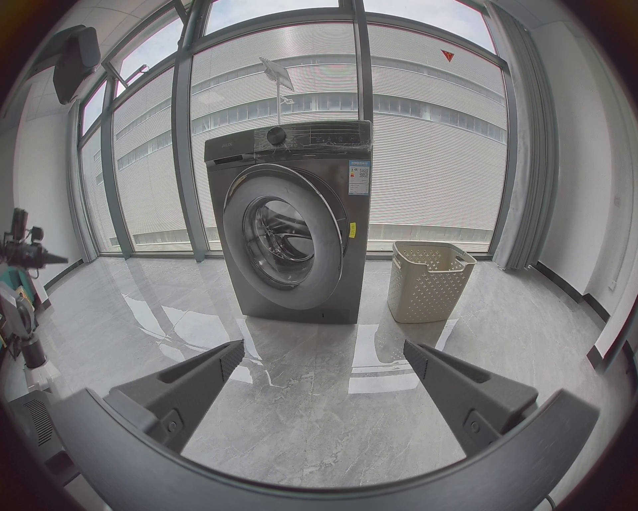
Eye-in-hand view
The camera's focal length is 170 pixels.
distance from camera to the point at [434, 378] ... 6.6 cm
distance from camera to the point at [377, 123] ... 98.6 cm
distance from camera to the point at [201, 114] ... 101.6 cm
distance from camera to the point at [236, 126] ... 107.5 cm
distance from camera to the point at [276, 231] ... 63.5 cm
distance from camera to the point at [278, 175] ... 51.5 cm
